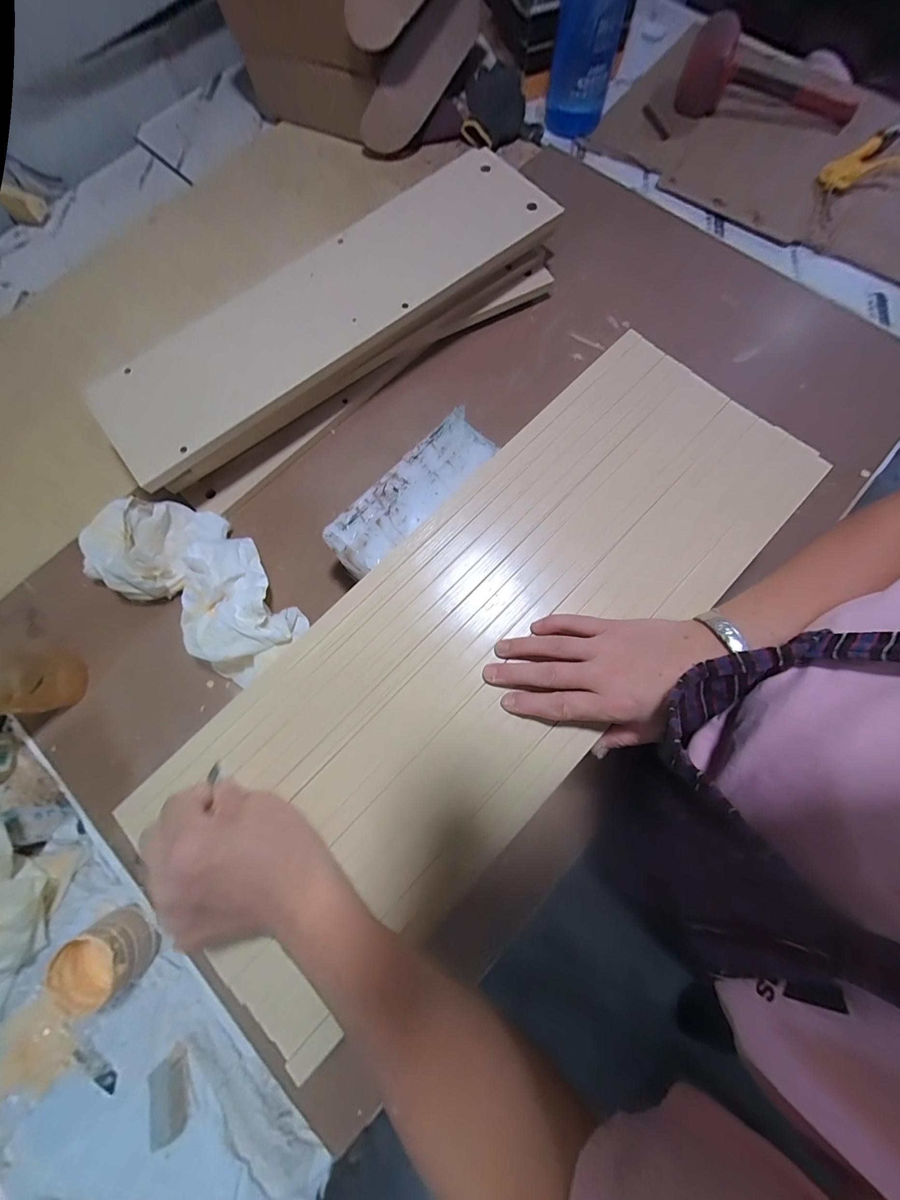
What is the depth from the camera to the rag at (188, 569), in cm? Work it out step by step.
Edge pixels: (103, 507), (285, 646)
True size across the view ~ 28.4 cm
Apparent size = sqrt((285 - 103)**2 + (646 - 507)**2) = 229 px
Focal length ~ 380 px
Distance from the camera = focal length * true size / apparent size = 380 * 28.4 / 229 = 47.1 cm
